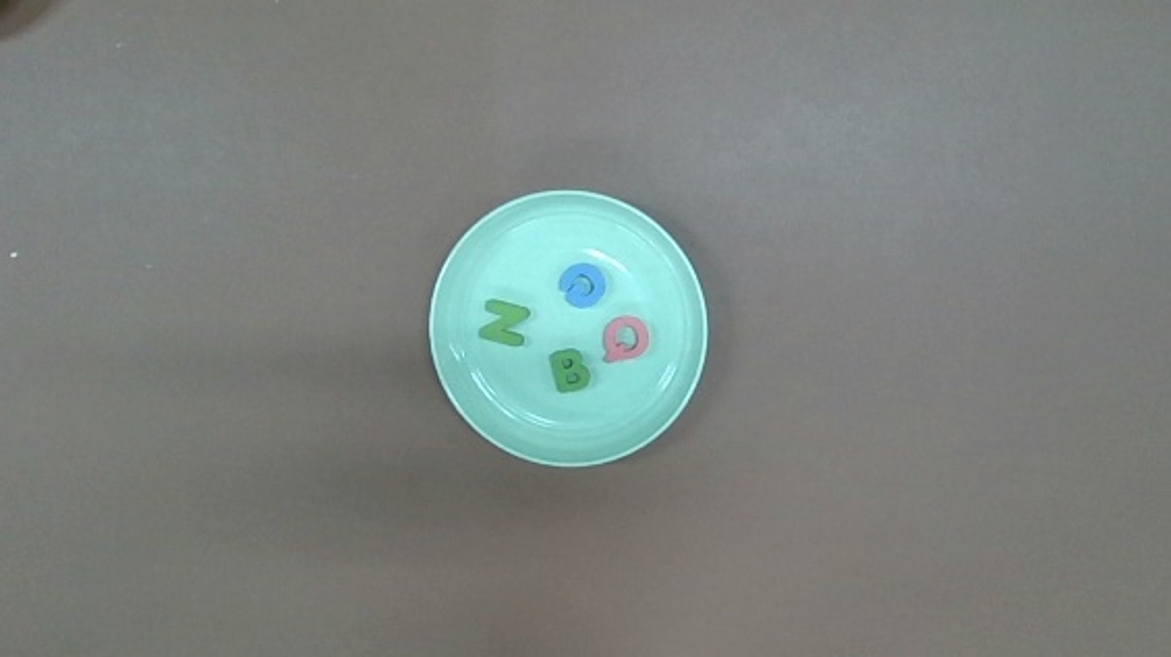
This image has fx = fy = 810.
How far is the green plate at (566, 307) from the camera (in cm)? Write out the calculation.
True span ≈ 19.7 cm
Edge pixels: (430, 328), (705, 328)
Apparent span = 705 - 430 = 275 px
Distance from the camera = focal length × true span / apparent span = 810 × 19.7 / 275 = 58.0 cm
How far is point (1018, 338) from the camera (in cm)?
59.2
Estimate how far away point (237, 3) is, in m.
0.56
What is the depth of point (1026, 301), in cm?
58.7
